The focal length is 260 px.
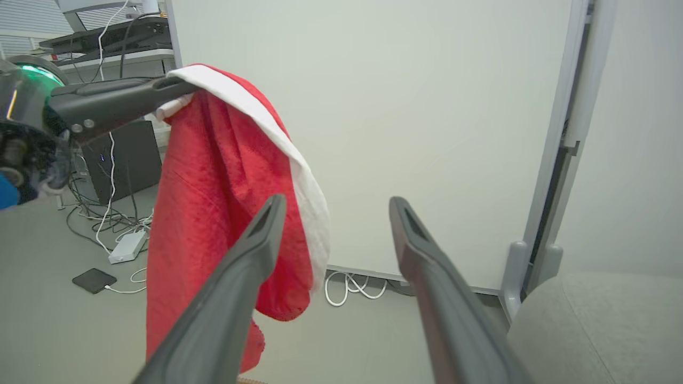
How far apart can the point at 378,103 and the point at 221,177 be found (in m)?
0.534

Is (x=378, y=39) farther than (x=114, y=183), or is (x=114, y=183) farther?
(x=114, y=183)

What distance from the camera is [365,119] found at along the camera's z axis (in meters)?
0.659

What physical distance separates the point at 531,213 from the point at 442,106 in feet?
1.125

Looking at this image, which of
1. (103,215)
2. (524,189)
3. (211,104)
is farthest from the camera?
(103,215)

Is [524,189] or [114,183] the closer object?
[524,189]

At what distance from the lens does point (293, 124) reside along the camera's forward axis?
71.7 cm

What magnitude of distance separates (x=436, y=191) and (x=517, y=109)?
0.835 ft

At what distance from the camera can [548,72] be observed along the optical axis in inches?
20.38

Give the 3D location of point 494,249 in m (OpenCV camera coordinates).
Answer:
(0.414, 0.155, 0.683)

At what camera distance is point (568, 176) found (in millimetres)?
574

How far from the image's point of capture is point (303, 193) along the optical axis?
16.8 cm

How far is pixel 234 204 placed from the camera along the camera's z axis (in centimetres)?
18.0

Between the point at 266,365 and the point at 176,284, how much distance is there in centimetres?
58.0

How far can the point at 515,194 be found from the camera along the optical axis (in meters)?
0.620

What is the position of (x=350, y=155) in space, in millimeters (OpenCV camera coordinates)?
(32, -97, 704)

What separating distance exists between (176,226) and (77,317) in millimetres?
993

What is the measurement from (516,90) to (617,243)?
447mm

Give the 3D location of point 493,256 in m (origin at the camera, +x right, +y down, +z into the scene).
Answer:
(0.416, 0.174, 0.690)

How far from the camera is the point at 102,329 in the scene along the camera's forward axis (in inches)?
28.44

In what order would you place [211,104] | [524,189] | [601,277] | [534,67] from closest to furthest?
[211,104] < [601,277] < [534,67] < [524,189]

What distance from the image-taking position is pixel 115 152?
1628 mm

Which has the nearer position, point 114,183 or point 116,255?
point 116,255
